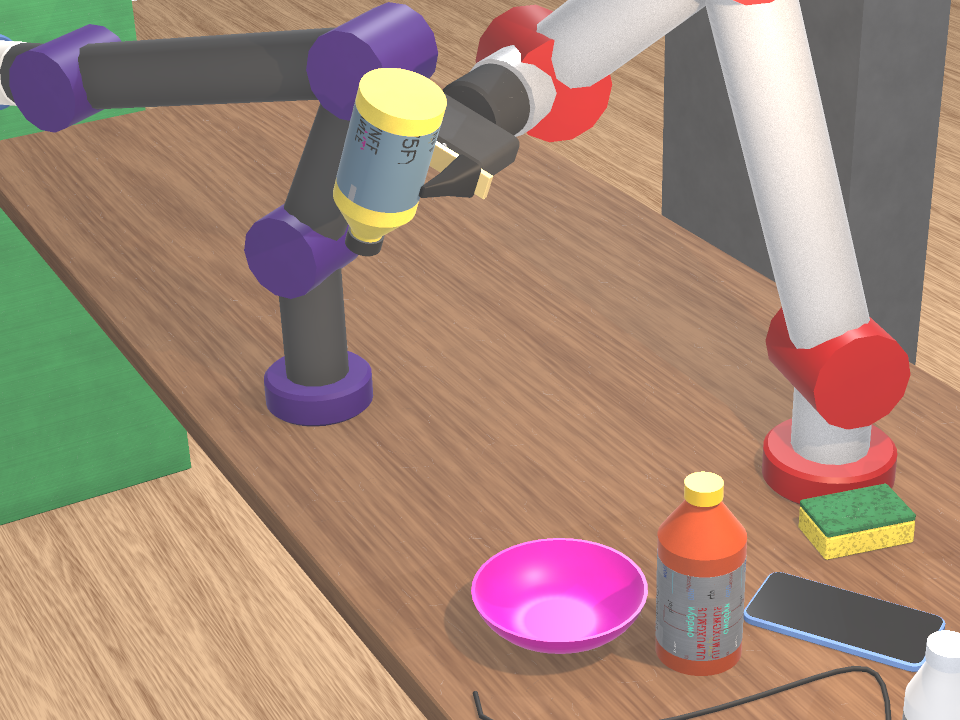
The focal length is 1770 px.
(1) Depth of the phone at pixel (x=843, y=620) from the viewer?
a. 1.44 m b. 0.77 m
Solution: a
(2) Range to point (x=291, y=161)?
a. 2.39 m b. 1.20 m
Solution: a
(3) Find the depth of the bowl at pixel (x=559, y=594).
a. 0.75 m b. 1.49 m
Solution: b
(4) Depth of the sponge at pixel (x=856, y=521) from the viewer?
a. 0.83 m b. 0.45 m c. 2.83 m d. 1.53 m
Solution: d
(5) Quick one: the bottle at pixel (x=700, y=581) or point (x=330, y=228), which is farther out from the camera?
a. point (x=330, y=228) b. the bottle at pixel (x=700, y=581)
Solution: a
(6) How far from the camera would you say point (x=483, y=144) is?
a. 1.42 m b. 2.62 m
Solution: a
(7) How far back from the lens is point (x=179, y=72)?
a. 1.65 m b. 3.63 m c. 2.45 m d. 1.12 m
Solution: a
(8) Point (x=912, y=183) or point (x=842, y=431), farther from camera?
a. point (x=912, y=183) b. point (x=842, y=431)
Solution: a
